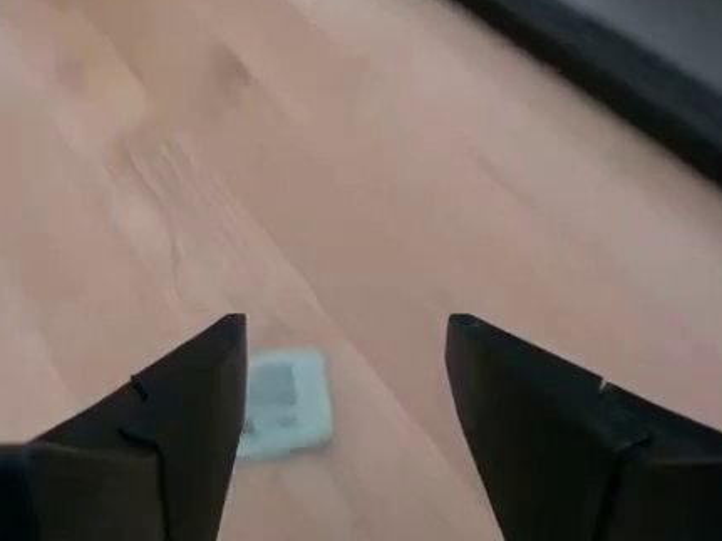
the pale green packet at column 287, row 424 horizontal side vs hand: left
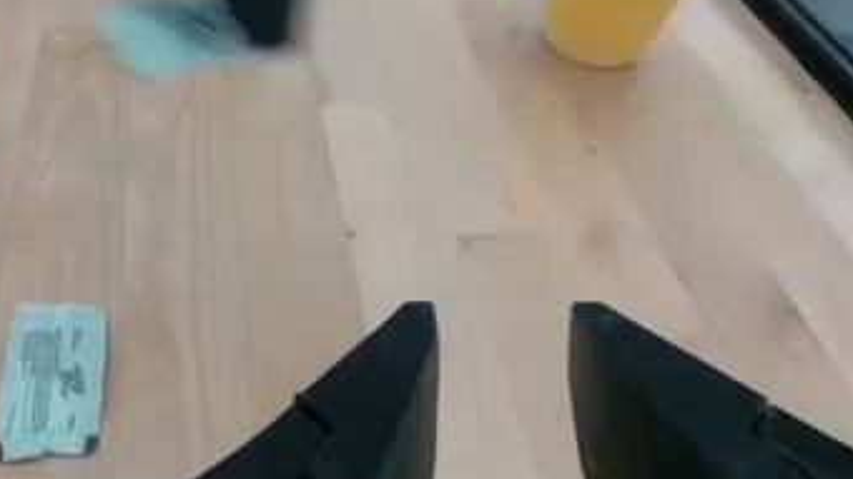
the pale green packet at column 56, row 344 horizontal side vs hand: left
